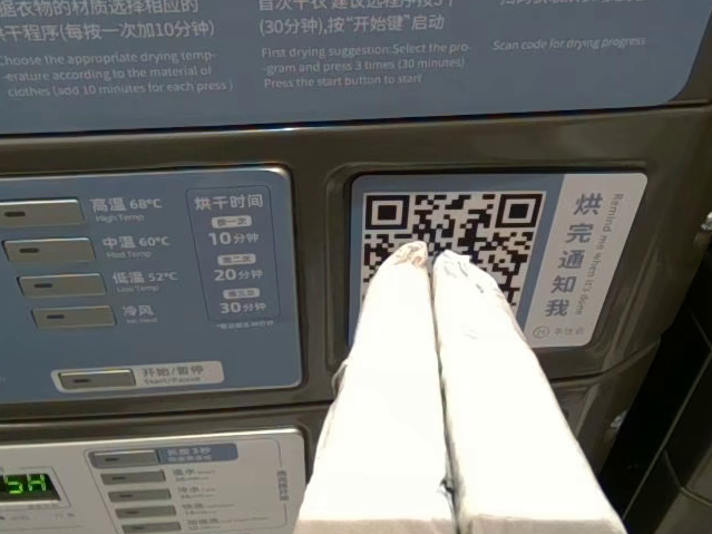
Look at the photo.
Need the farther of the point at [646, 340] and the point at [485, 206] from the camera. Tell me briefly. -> Farther: the point at [646, 340]
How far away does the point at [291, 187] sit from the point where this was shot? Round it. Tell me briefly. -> Around 23 centimetres.
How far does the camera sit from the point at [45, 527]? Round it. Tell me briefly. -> That's 35 centimetres.
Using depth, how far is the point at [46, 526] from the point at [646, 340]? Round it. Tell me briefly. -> 30 centimetres or so.
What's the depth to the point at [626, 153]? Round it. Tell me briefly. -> Somewhere near 24 centimetres.
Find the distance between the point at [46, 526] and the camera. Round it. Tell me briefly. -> About 35 centimetres from the camera.
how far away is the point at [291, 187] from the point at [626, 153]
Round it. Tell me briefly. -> roughly 11 centimetres
